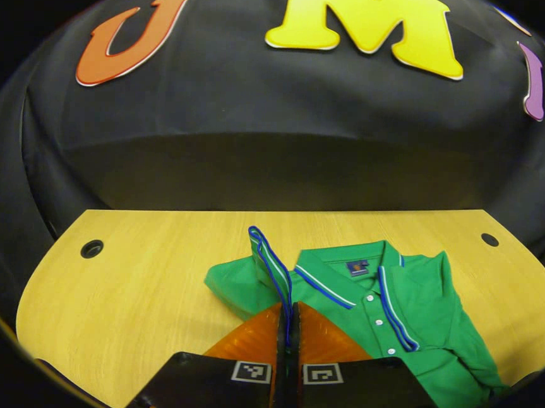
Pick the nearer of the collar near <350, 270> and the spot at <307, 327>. spot at <307, 327>
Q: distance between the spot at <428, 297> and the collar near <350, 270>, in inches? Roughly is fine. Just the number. 5
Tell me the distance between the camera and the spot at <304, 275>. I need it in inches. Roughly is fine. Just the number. 8
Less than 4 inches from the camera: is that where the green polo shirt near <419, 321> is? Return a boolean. False
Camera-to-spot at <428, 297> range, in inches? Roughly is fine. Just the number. 7
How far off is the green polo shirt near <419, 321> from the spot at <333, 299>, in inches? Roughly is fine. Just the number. 4
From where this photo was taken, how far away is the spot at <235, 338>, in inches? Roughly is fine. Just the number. 3
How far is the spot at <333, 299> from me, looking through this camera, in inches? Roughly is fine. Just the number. 7
